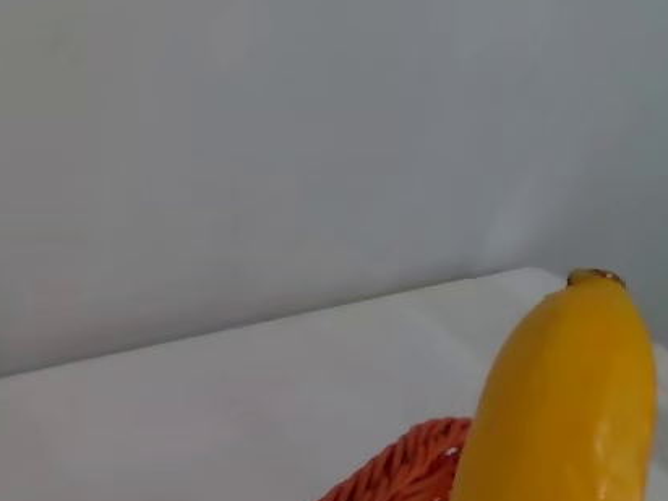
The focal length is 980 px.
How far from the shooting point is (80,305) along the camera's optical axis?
1.486 feet

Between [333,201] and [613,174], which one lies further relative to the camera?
[613,174]

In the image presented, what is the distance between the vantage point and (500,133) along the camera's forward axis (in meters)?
0.61

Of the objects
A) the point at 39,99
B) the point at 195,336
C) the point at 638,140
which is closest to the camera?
the point at 39,99

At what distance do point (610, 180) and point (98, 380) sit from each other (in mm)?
459

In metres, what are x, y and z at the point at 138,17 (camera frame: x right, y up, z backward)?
(-0.075, 0.090, -0.377)

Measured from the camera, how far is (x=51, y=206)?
40.6cm

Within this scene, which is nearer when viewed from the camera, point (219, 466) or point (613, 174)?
point (219, 466)

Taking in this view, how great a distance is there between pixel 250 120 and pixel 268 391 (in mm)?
136

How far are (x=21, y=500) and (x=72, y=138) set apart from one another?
5.62 inches

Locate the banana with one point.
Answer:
(555, 480)

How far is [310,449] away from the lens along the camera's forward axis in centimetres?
46.6

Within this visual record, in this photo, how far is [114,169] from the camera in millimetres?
417

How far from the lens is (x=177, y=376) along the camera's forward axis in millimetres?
475

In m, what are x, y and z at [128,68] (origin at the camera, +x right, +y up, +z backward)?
(-0.082, 0.072, -0.391)

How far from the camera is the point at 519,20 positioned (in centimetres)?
55.5

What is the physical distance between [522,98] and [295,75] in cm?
20.1

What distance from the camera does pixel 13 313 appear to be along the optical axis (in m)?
0.43
